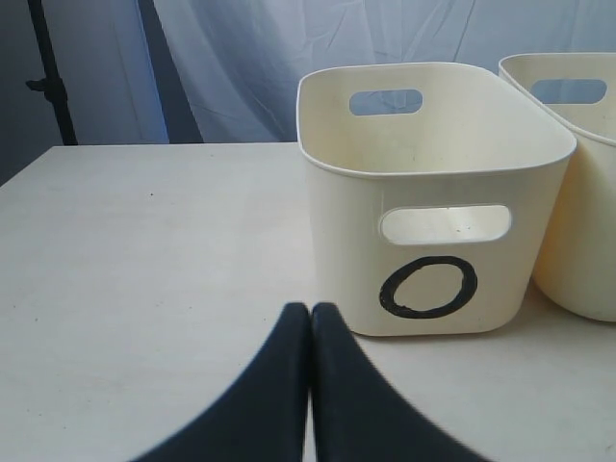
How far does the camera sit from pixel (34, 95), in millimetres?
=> Its depth is about 1041 millimetres.
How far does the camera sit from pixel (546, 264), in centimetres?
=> That's 38.4 centimetres.
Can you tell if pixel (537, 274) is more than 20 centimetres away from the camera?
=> yes
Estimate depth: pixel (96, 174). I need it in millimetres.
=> Estimated at 648 millimetres.
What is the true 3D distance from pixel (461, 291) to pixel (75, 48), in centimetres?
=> About 95.5 centimetres, straight-line.
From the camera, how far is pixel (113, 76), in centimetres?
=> 102.1 centimetres from the camera.
